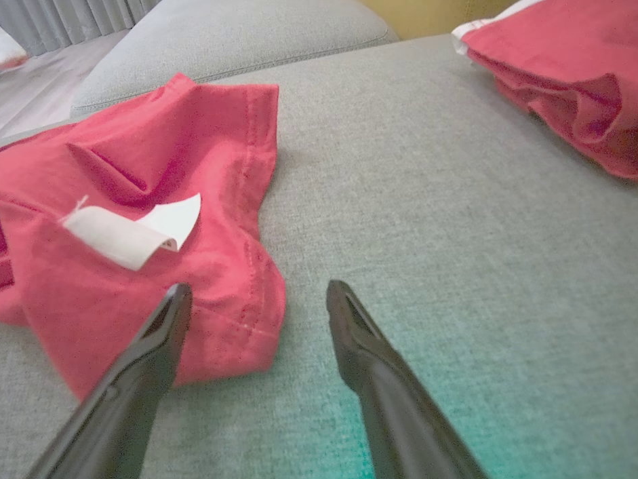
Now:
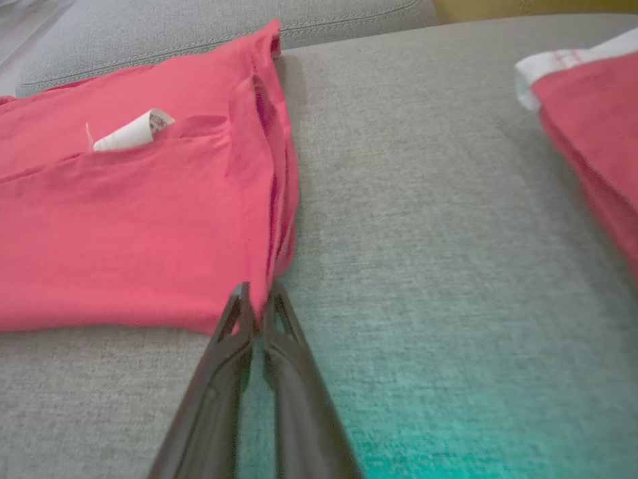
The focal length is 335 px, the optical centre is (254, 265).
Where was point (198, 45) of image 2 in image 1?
[225, 71]
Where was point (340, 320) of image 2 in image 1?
[378, 142]
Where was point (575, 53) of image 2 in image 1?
[481, 21]
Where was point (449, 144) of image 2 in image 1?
[421, 80]
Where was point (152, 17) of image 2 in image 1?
[187, 54]
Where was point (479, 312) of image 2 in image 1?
[448, 131]
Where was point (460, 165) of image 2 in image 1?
[429, 86]
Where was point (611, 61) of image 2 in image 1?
[499, 21]
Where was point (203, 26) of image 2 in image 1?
[228, 58]
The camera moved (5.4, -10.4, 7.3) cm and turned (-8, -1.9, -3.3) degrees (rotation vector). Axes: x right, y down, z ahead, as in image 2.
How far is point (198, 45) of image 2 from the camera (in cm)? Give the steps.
Match in image 1: (225, 71)
Lens distortion: small
With the camera's turn undone = (225, 71) rotated by (8, 1.9, 3.3) degrees = (248, 2)
Disparity in x = 248 − 198 = 50 px
Pixels from centre = 248 − 254 = -6 px
Depth = (focal length × move right − pixels from centre × move ahead) / disparity = (335 × 5.4 − (-6) × 7.3) / 50 = (1809 − (-43.8)) / 50 = 1852.8 / 50 = 37.1 cm
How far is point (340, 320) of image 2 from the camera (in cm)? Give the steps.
Match in image 1: (378, 142)
Lens distortion: small
With the camera's turn undone = (378, 142) rotated by (8, 1.9, 3.3) degrees = (408, 92)
Disparity in y = 92 − 320 = -228 px
Pixels from centre = 92 − 265 = -173 px
Depth = (focal length × move down − pixels from centre × move ahead) / disparity = (335 × (-10.4) − (-173) × 7.3) / (-228) = (-3484 − (-1262.9)) / (-228) = -2221.1 / (-228) = 9.7 cm
